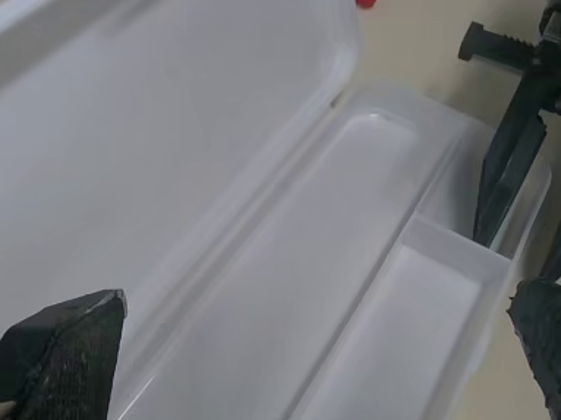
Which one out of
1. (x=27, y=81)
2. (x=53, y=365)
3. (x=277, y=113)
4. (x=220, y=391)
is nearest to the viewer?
(x=53, y=365)

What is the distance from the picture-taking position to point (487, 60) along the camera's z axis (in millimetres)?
220

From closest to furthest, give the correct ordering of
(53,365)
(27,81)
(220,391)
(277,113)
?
(53,365)
(27,81)
(220,391)
(277,113)

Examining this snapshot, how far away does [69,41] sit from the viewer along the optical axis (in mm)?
135

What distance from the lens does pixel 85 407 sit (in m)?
0.081

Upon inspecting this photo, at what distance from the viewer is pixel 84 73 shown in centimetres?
14.4

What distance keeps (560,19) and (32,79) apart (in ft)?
0.548

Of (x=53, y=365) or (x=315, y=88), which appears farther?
(x=315, y=88)

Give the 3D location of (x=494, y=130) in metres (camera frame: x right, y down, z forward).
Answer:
(0.092, -0.034, 0.253)

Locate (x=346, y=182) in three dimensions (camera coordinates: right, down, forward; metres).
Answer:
(0.026, -0.011, 0.234)

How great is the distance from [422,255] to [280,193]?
2.30 inches

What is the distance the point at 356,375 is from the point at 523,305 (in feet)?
0.300

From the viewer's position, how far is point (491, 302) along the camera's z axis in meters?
0.202

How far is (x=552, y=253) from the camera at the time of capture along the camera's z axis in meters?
0.201

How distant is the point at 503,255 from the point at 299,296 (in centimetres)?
7.9

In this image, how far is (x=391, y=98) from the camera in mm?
264

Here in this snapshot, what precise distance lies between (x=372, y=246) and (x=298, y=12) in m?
0.090

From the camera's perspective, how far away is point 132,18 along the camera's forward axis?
0.151 m

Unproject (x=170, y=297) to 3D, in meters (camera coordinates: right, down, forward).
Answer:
(-0.036, 0.029, 0.190)

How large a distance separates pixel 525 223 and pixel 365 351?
8.8 cm

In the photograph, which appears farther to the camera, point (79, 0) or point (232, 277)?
point (232, 277)

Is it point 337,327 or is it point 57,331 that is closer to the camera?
point 57,331

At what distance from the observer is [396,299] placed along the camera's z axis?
20.1cm
